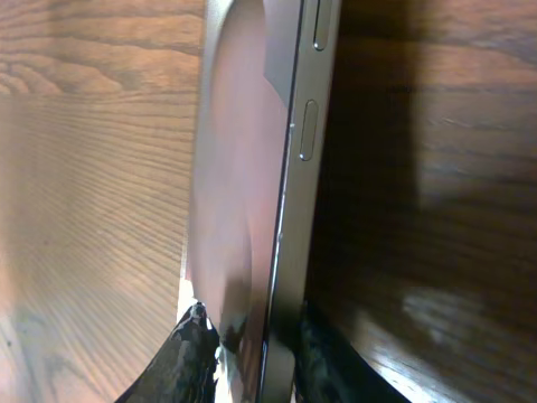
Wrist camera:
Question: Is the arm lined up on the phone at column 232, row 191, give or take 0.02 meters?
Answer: no

